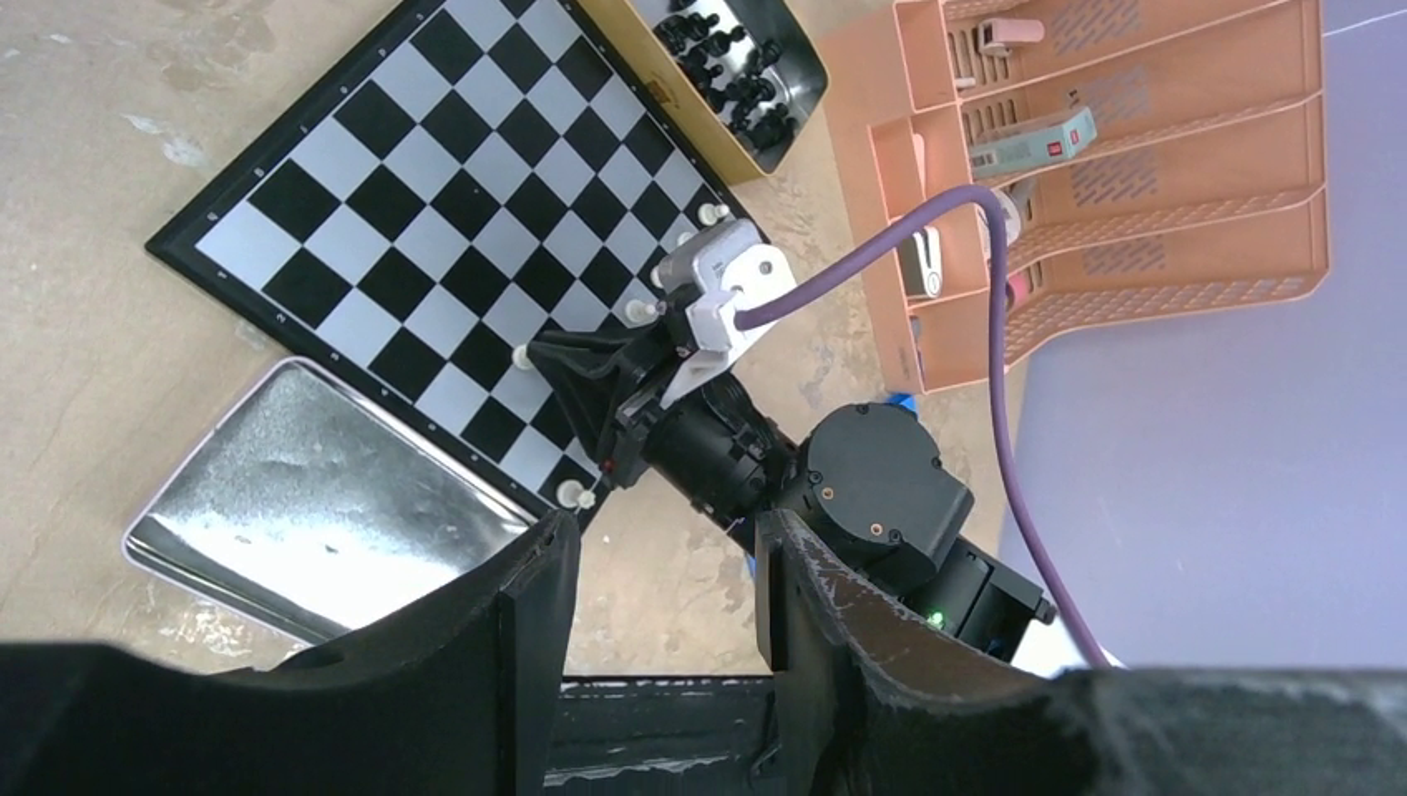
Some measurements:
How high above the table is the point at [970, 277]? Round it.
roughly 8 cm

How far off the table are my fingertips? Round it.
roughly 32 cm

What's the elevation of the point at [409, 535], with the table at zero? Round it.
roughly 0 cm

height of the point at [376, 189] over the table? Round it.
roughly 2 cm

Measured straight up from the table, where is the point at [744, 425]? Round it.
roughly 19 cm

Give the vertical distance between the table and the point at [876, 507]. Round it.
roughly 27 cm

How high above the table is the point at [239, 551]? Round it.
roughly 0 cm

